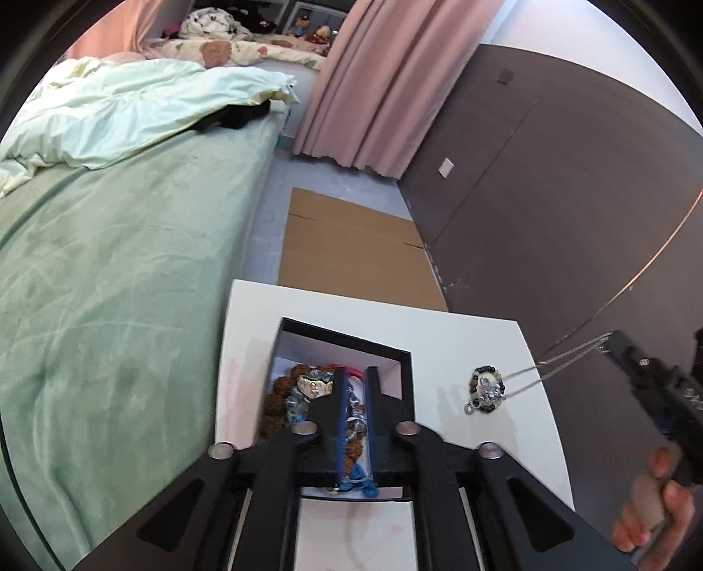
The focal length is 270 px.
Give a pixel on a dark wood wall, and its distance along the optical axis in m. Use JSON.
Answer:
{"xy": [571, 197], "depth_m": 0.581}

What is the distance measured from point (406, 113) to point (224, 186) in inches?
53.36

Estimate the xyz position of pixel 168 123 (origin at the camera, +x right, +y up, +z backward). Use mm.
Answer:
(-363, 358, -346)

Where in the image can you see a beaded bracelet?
[485, 388]

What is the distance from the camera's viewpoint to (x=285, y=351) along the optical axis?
8.41 inches

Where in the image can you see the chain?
(567,353)

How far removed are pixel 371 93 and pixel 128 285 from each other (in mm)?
1444

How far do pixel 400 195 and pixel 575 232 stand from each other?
1190 millimetres

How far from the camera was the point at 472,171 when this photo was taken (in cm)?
102.1

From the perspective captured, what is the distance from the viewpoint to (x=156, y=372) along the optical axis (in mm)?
171

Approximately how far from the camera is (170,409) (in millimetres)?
162

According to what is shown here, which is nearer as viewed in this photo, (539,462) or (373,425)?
(373,425)

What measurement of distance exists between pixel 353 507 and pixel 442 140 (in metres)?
1.591

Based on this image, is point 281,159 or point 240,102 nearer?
point 240,102

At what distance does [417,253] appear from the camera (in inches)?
49.36

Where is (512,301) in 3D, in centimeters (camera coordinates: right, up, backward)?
(53.0, 1.2, -79.1)

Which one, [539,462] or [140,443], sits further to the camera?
[539,462]

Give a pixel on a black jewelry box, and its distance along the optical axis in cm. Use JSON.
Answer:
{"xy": [397, 358], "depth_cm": 21.1}

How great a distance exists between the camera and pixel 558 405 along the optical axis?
0.556 meters

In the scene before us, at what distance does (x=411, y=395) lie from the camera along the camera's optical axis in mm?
191

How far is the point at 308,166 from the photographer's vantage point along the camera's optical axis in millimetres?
1400

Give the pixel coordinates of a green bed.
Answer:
[110,263]

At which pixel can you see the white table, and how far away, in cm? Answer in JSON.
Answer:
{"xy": [462, 333], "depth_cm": 34.3}
